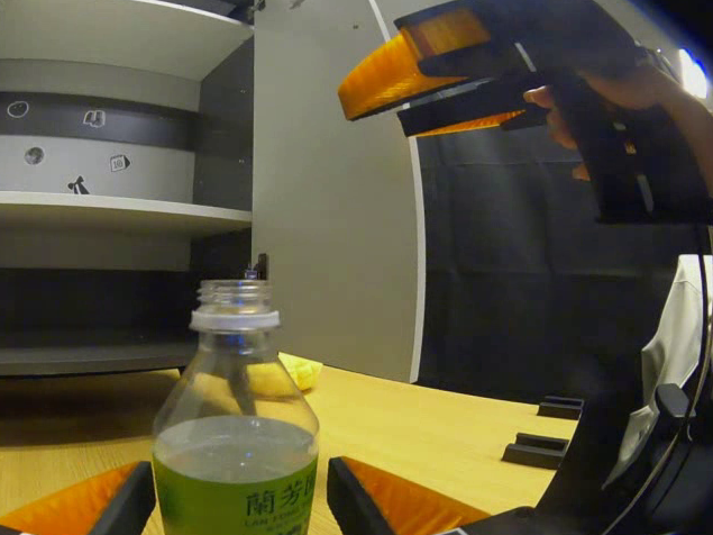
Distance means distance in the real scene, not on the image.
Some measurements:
line length the spot at pixel (131, 404) to the spot at pixel (450, 309) = 0.947 m
the spot at pixel (270, 495) distance from lens = 0.090 m
straight-line distance the spot at pixel (275, 524) to the spot at pixel (156, 198) = 0.706 m
farther of the spot at pixel (131, 404) and the spot at pixel (156, 198) = the spot at pixel (156, 198)
distance camera to the spot at pixel (450, 309) = 1.127 m
the spot at pixel (354, 468) depth (from camera) = 0.129 m
